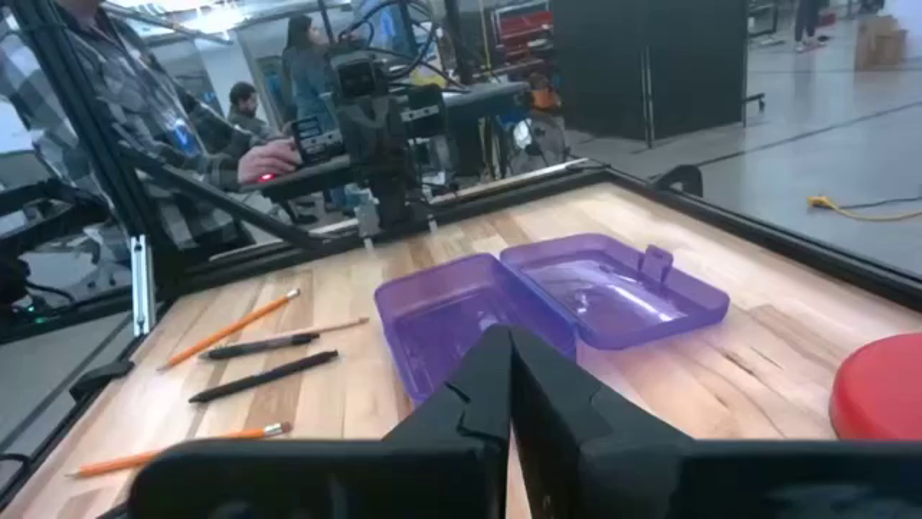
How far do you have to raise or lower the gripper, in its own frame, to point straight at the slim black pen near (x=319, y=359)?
20.0 centimetres down
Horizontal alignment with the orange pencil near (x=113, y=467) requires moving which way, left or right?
left
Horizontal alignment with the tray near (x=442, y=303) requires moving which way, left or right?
left
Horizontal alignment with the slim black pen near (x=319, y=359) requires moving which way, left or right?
left
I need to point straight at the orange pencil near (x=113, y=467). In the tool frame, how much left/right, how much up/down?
30.1 centimetres left / 23.9 centimetres down
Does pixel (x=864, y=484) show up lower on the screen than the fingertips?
yes
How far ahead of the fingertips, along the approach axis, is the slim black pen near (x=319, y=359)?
30.8 centimetres
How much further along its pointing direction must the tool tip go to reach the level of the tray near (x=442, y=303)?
37.7 centimetres
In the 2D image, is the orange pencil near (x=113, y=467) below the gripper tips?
yes
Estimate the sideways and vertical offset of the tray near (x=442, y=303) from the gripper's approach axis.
3.2 centimetres left / 17.1 centimetres down
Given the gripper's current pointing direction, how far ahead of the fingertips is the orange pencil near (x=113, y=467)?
20.4 centimetres
